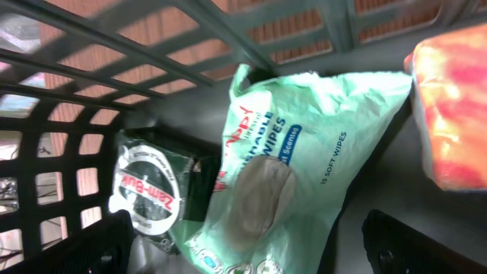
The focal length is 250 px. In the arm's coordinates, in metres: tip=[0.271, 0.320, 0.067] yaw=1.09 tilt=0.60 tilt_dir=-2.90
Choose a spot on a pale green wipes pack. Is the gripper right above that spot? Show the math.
Pale green wipes pack: at (308, 121)
Where the gripper would land: (255, 214)
Gap right in the picture ~ 0.021 m
Gap up in the picture ~ 0.042 m
Picture right, in the arm's axes = (cos(yaw), sin(yaw)) = (cos(1.09), sin(1.09)) = (0.462, 0.887)
Picture up, in the arm's axes = (-sin(yaw), cos(yaw)) = (-0.887, 0.462)
Move = gap right * picture right + gap up * picture up = 0.021 * (0.462, 0.887) + 0.042 * (-0.887, 0.462) = (-0.028, 0.038) m
Target = tip + move = (0.271, 0.320) + (-0.028, 0.038) = (0.243, 0.358) m
Distance to move = sqrt((-0.028)**2 + 0.038**2) = 0.047 m
Lined up (within 0.02 m)? 0.047 >= 0.02, so no
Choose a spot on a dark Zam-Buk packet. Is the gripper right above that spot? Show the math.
Dark Zam-Buk packet: at (166, 170)
Where the gripper would land: (255, 214)
Gap right in the picture ~ -0.061 m
Gap up in the picture ~ 0.013 m
Picture right, in the arm's axes = (cos(yaw), sin(yaw)) = (cos(1.09), sin(1.09)) = (0.462, 0.887)
Picture up, in the arm's axes = (-sin(yaw), cos(yaw)) = (-0.887, 0.462)
Move = gap right * picture right + gap up * picture up = -0.061 * (0.462, 0.887) + 0.013 * (-0.887, 0.462) = (-0.040, -0.048) m
Target = tip + move = (0.271, 0.320) + (-0.040, -0.048) = (0.231, 0.272) m
Distance to move = sqrt((-0.040)**2 + (-0.048)**2) = 0.062 m
Lined up (within 0.02 m)? 0.062 >= 0.02, so no
